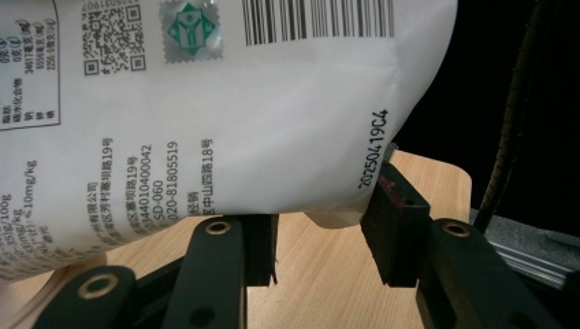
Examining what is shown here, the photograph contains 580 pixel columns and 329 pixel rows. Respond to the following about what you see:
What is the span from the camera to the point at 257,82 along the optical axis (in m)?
0.062

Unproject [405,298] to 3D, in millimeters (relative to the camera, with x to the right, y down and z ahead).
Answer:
(76, 88, 195)

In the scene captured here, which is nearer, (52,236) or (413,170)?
(52,236)

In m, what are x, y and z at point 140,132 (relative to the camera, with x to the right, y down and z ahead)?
(-0.031, -0.007, 0.061)

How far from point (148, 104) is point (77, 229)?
0.030 metres

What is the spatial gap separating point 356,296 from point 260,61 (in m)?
0.179

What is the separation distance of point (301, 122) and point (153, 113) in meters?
0.031

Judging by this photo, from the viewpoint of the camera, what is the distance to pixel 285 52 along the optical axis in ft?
0.202

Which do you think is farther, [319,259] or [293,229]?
[293,229]

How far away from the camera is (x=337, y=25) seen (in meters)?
0.062

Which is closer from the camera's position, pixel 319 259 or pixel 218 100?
pixel 218 100

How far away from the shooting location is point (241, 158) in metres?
0.061

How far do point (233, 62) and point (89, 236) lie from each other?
0.158 feet

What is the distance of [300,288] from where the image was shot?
0.653 ft

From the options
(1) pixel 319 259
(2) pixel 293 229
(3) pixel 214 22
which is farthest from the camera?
(2) pixel 293 229

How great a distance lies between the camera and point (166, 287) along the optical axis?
66 mm

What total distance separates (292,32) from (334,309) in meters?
0.175

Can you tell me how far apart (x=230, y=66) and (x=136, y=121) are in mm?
22

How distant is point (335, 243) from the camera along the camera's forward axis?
0.233 meters

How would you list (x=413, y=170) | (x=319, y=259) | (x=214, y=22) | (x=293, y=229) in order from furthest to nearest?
(x=413, y=170) > (x=293, y=229) > (x=319, y=259) > (x=214, y=22)

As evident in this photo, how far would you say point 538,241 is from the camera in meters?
1.127

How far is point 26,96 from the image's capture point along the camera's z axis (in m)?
0.061

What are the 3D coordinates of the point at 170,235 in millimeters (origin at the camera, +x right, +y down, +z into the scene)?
(-95, 56, 235)
